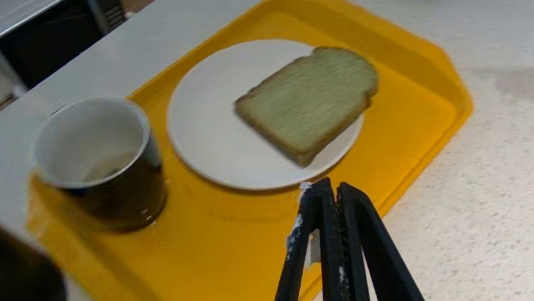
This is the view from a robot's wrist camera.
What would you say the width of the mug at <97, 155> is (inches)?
4.6

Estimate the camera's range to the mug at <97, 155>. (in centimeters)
39.8

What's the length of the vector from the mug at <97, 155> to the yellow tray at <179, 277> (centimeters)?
13.6

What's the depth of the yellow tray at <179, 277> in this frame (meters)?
0.389

